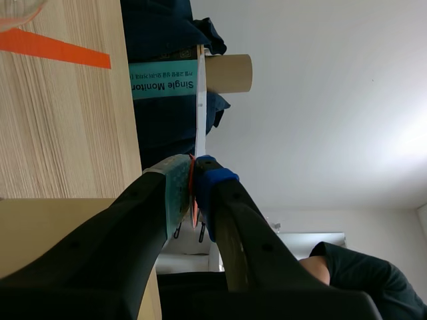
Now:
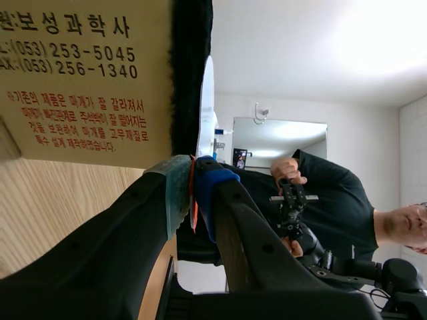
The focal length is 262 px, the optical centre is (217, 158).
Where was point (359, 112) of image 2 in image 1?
[375, 216]
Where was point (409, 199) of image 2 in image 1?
out of view
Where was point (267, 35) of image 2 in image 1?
[266, 161]
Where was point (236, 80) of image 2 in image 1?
hidden
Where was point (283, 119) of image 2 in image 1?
[297, 230]
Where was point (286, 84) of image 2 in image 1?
[293, 197]
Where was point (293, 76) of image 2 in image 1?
[299, 190]
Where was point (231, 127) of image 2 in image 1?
hidden
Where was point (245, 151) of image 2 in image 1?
hidden
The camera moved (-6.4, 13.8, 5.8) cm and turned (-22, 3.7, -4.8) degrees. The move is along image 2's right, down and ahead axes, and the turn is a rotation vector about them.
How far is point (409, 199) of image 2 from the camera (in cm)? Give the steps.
In image 1: out of view, so can't triangulate
Depth ≈ 216.5 cm
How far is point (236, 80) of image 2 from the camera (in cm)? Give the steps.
In image 1: hidden, so can't triangulate
Depth ≈ 220.1 cm
